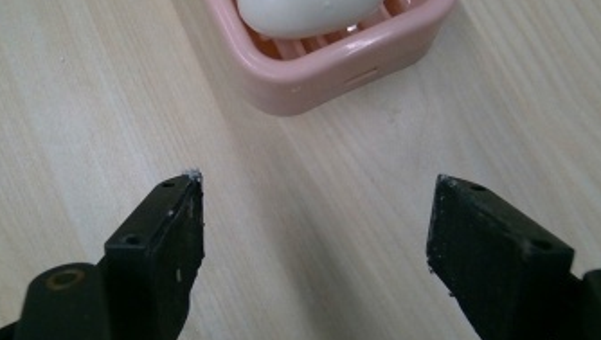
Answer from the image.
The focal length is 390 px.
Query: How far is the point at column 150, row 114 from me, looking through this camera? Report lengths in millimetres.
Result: 158 mm.
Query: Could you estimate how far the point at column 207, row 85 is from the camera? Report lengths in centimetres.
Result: 16.0 cm.
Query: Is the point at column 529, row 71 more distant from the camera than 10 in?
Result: No.
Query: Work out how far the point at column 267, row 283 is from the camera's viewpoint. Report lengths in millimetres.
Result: 149 mm.
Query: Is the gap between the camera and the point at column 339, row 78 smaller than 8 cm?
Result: No.
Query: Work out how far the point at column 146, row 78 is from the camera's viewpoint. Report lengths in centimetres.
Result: 16.0 cm.
